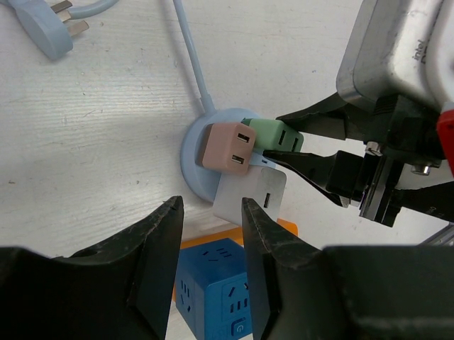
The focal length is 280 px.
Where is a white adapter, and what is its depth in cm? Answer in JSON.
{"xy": [262, 184], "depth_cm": 22.6}
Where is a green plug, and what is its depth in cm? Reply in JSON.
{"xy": [277, 136], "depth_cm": 22.7}
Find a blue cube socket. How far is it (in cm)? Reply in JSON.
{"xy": [210, 280], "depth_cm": 20.1}
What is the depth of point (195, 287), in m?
0.208
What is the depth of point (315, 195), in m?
0.386
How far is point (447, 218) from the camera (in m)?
0.147
